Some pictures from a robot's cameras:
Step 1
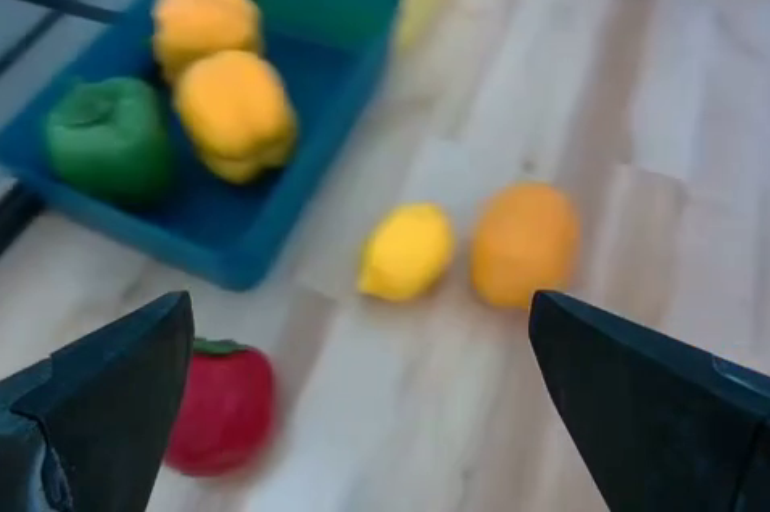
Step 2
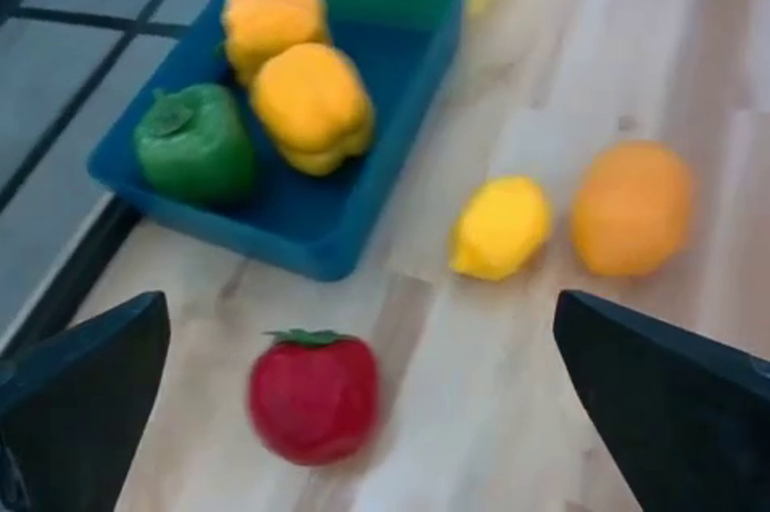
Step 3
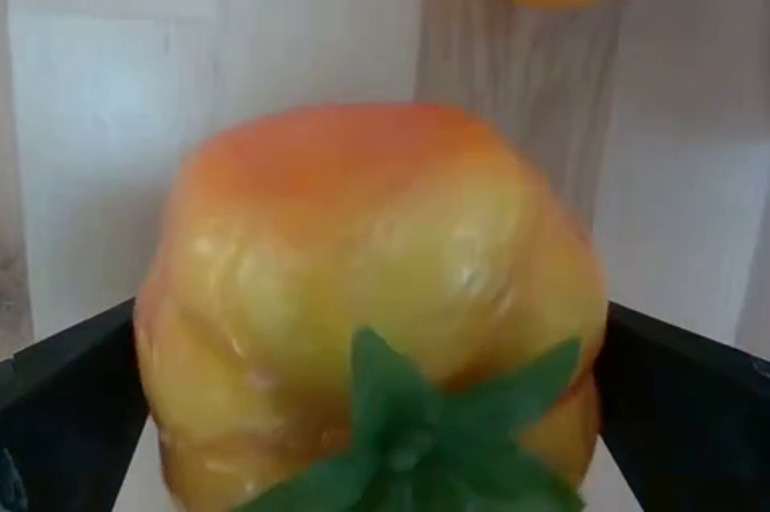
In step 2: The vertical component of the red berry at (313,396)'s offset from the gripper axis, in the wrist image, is 10 centimeters down.
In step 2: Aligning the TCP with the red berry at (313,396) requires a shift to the left.
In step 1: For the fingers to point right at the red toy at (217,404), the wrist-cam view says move down.
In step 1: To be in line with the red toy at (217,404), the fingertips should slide 5 centimeters left.
